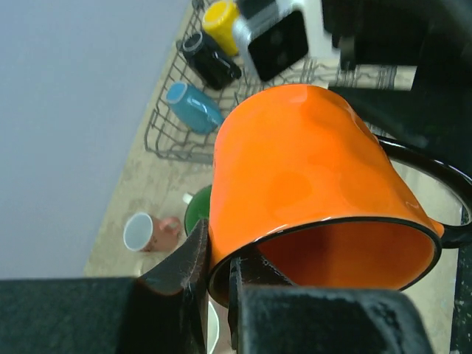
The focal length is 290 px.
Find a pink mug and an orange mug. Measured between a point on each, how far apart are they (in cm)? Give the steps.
Pink mug: pixel (146, 234), depth ≈ 52.8 cm
Orange mug: pixel (308, 189), depth ≈ 9.6 cm
Gap across the image ≈ 21.8 cm
Depth gap = 52.8 - 9.6 = 43.2 cm
Distance = √(gap across the image² + depth gap²) = √(21.8² + 43.2²) = 48.4 cm
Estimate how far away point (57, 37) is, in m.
0.590
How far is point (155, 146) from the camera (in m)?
0.643
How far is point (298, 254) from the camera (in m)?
0.160
